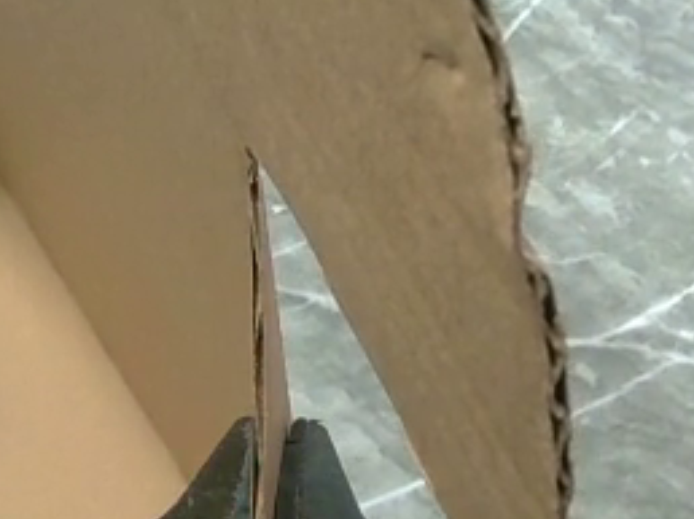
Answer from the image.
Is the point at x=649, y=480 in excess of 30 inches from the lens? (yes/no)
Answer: no
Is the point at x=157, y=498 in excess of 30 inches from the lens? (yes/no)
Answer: no
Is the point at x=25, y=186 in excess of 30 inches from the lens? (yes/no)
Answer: no
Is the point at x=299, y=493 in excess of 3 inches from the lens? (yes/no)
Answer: yes
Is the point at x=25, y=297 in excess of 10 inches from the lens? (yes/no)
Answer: yes
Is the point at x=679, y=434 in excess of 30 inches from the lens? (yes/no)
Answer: no
